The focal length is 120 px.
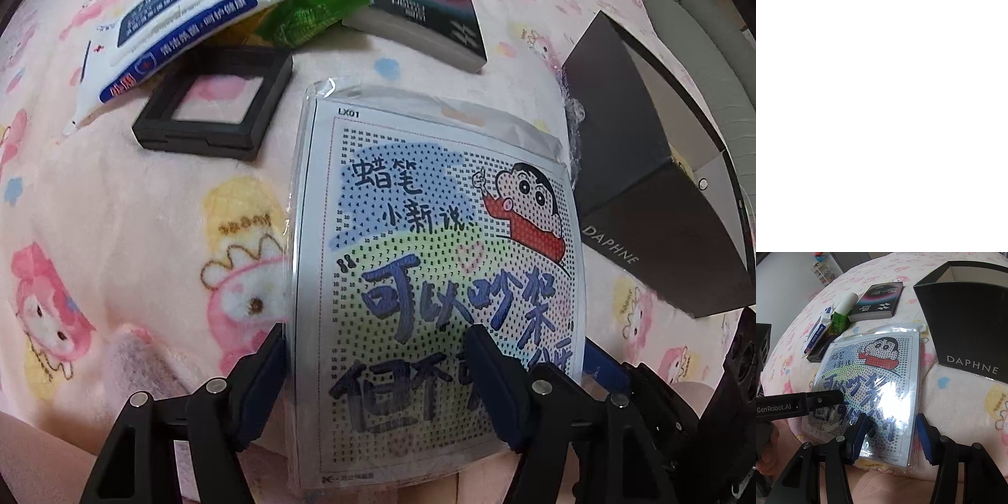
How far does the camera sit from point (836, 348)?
0.634ft

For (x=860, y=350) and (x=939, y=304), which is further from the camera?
(x=860, y=350)

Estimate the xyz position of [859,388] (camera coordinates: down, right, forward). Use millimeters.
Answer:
(12, -27, 142)

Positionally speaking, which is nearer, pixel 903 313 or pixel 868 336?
pixel 868 336

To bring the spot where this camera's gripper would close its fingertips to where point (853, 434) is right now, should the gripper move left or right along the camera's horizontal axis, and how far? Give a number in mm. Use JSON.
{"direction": "left", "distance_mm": 32}

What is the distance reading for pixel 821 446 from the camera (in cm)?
6.7

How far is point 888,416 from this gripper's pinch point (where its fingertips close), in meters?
0.012

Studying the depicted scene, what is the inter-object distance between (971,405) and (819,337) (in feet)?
1.096

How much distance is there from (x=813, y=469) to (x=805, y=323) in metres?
0.594

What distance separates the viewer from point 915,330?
163 mm

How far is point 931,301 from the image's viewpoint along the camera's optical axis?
8.4 centimetres

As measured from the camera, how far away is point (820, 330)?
24.7cm

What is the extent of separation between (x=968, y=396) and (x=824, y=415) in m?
0.186

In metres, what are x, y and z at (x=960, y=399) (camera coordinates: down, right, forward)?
(0.024, 0.091, 0.117)

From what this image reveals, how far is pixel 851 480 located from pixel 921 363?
0.200 metres

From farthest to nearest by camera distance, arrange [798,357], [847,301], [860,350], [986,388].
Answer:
1. [798,357]
2. [847,301]
3. [860,350]
4. [986,388]

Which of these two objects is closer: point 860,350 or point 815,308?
point 860,350

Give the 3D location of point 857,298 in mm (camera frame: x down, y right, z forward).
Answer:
(-223, -74, 278)

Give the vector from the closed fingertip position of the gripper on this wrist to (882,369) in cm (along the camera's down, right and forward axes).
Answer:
(-5.4, -1.0, 1.4)

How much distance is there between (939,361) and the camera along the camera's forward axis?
15.0 centimetres

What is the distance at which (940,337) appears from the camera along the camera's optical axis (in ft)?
0.379

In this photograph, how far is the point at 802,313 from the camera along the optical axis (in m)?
0.725

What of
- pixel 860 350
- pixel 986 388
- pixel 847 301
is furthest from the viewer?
pixel 847 301

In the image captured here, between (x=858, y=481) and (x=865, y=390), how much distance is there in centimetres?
13.0

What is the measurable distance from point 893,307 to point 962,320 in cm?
17.3

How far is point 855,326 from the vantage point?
0.245 metres

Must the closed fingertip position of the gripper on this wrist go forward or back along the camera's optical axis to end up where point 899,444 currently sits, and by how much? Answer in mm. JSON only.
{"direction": "back", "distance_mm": 26}
